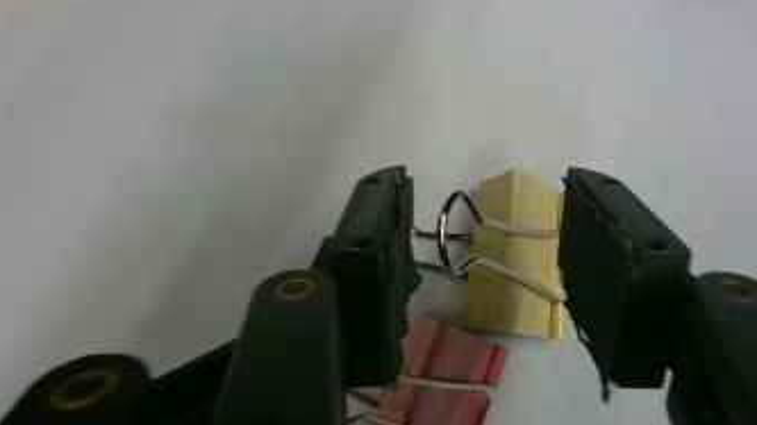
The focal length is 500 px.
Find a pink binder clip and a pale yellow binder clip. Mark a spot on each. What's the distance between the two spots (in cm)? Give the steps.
Pink binder clip: at (428, 419), depth: about 12.2 cm
Pale yellow binder clip: at (517, 294), depth: about 12.8 cm
Offset across the image: about 3.7 cm
Depth offset = 12.8 - 12.2 = 0.6 cm
Total distance = sqrt(offset across the image^2 + depth offset^2) = sqrt(3.7^2 + 0.6^2) = 3.7 cm
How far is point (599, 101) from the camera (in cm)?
16.1
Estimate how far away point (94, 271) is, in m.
0.135
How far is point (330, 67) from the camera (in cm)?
15.5
